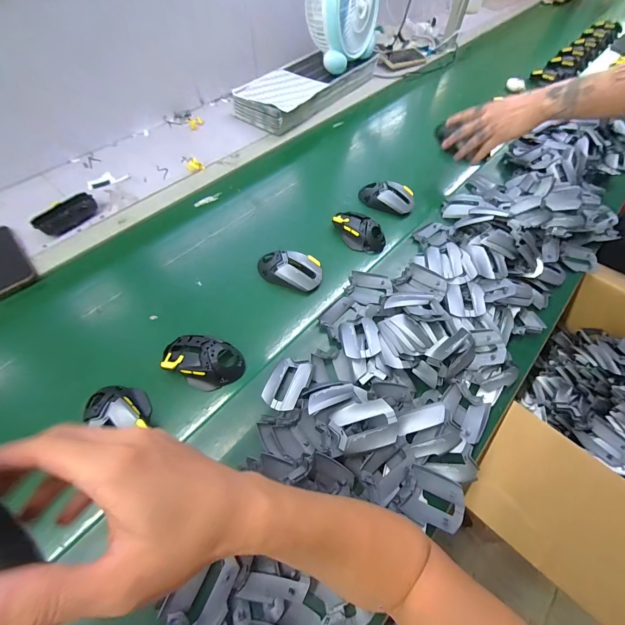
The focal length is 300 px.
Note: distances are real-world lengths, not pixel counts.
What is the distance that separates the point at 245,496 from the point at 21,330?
23.97 inches

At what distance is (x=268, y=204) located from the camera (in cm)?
79.2

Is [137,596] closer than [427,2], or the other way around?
[137,596]

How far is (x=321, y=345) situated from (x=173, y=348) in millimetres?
227

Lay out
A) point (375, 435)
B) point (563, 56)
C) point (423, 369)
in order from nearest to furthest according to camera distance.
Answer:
point (375, 435)
point (423, 369)
point (563, 56)

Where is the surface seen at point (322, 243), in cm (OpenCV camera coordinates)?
(3.7, -24.2, 105.9)

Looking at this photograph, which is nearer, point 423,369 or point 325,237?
point 423,369

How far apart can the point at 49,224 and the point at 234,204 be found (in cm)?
34.8

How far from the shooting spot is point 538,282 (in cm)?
54.1

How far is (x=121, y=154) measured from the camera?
696 millimetres

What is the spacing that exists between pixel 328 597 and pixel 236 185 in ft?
2.328

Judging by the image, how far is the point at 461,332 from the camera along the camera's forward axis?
1.463 feet

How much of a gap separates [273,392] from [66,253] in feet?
1.496

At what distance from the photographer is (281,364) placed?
1.447 ft

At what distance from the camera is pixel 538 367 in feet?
2.123

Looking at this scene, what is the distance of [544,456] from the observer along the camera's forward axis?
17.56 inches

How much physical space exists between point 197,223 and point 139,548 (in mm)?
631

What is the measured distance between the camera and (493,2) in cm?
134.3

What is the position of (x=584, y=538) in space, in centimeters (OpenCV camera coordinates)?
(37.3, 30.9, 41.3)

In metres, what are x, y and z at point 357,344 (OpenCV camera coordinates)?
(0.067, 0.047, 0.450)

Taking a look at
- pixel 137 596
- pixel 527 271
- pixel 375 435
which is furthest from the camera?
pixel 527 271

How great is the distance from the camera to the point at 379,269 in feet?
1.894

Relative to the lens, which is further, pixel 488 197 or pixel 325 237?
pixel 325 237
